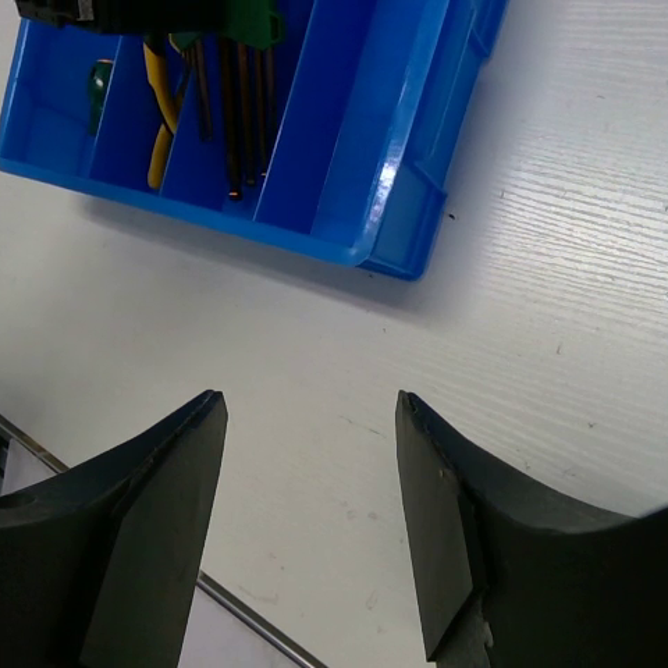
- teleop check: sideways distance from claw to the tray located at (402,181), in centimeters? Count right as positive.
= 3.9
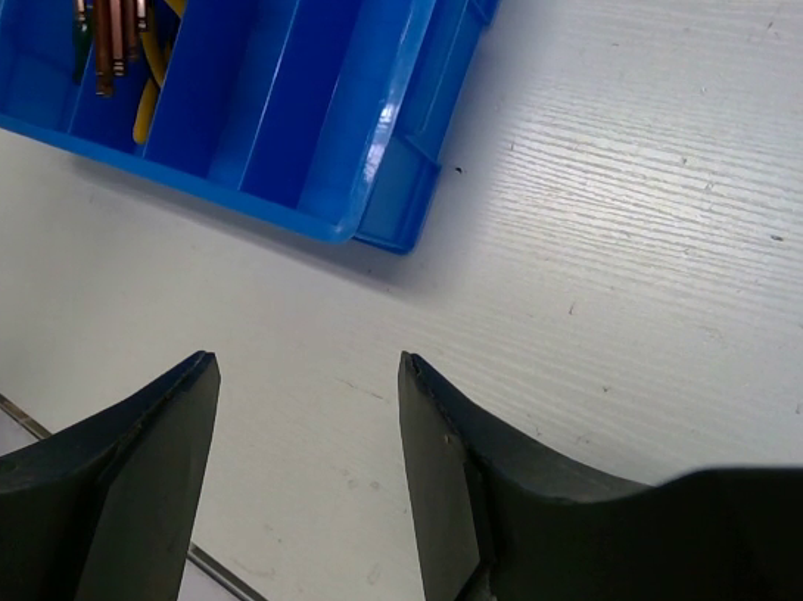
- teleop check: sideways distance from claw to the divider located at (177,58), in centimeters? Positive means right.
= -9.3
